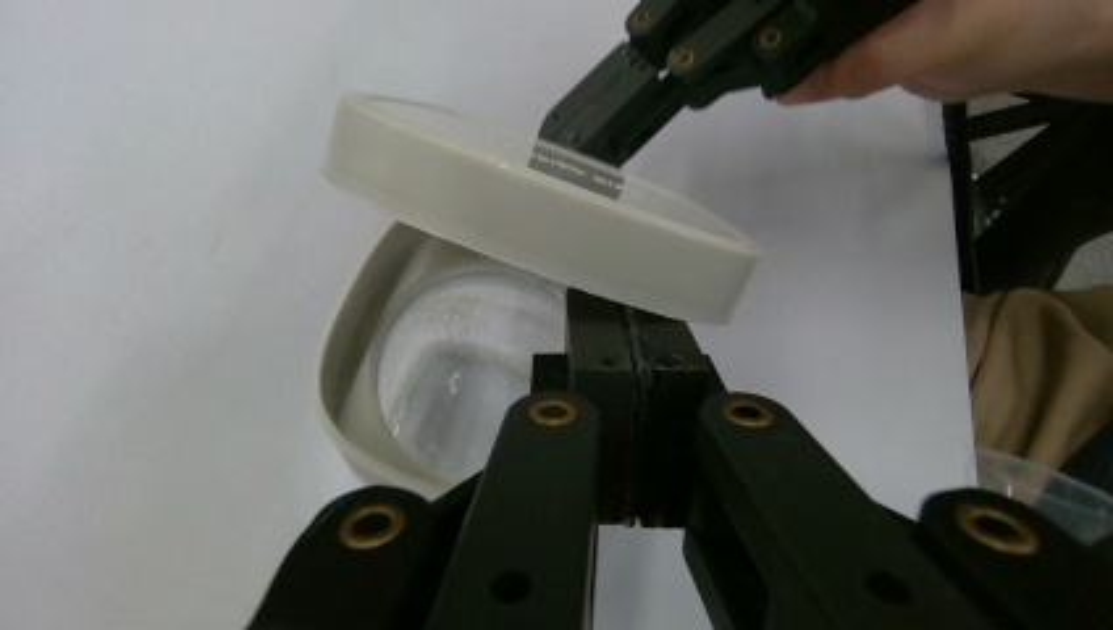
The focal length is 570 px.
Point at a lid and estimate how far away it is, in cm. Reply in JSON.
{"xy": [526, 198], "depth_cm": 8.7}
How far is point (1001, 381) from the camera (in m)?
0.315
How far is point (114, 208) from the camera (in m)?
0.232
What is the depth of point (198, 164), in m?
0.248
